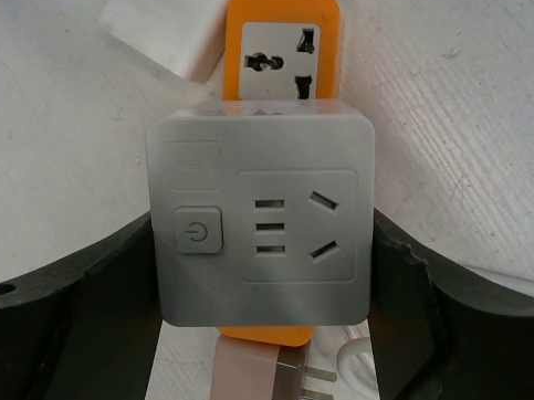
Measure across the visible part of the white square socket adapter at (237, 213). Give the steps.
Actual span ≈ 5.8 cm
Endpoints: (152, 214), (373, 212)
Apparent span = √((373 - 152)² + (214 - 212)²) = 221 px
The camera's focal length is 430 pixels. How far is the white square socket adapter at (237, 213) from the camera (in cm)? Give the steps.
Distance from the camera = focal length × actual span / apparent span = 430 × 5.8 / 221 = 11.3 cm
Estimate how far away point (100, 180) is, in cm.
24.0
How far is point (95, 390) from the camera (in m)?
0.086
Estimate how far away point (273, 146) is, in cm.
11.1
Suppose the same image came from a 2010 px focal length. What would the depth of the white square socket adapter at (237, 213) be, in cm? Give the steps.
Distance from the camera = focal length × actual span / apparent span = 2010 × 5.8 / 221 = 52.8 cm
